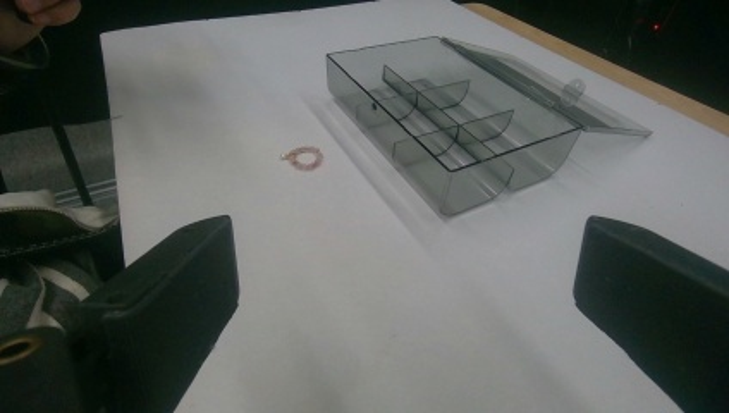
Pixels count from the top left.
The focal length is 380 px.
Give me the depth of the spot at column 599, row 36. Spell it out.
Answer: one hundred sixty-five centimetres
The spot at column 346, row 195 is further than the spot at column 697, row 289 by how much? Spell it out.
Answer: twenty centimetres
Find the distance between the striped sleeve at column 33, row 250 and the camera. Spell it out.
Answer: twenty-four centimetres
